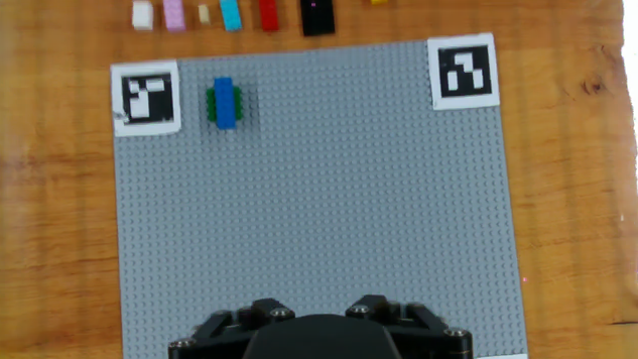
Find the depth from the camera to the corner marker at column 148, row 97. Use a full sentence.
The corner marker at column 148, row 97 lies at roughly 45.9cm from the camera.
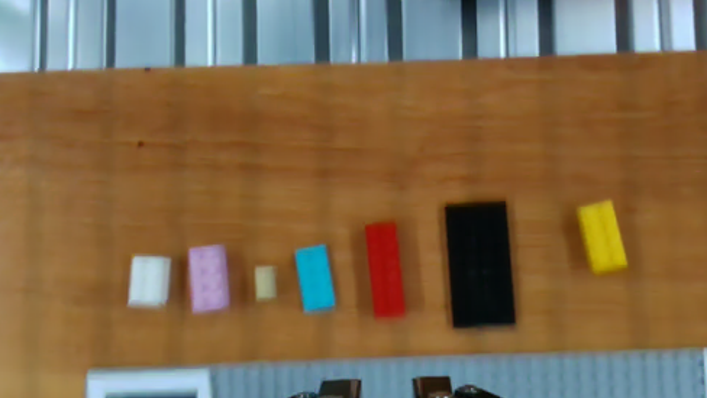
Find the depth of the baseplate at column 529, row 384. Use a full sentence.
The baseplate at column 529, row 384 lies at roughly 32.8cm from the camera.
